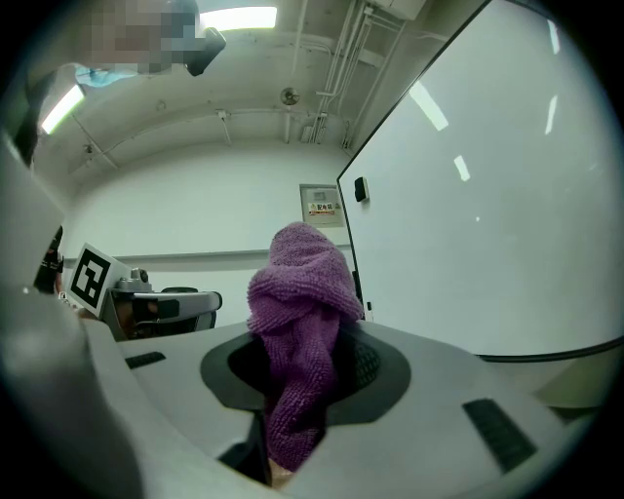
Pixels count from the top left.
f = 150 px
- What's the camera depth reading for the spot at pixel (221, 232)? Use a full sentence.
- In camera coordinates, the spot at pixel (221, 232) has a depth of 1.33 m.
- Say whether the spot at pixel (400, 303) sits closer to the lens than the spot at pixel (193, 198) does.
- Yep.
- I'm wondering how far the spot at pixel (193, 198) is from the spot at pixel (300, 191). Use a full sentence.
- Between the spot at pixel (300, 191) and the spot at pixel (193, 198), the distance is 1.23 m.
